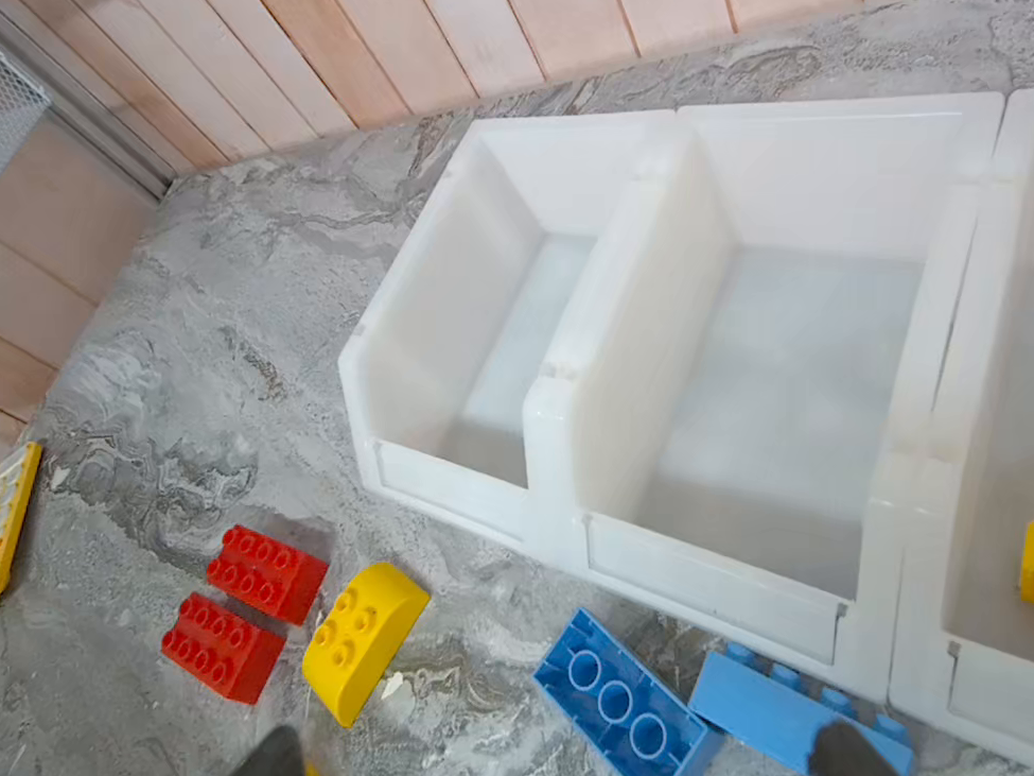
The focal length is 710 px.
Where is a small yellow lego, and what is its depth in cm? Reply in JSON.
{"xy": [354, 645], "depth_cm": 31.9}
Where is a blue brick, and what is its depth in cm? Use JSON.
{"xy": [630, 717], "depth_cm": 24.8}
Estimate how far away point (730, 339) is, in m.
0.33
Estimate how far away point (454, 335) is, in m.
0.37
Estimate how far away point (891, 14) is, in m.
0.39
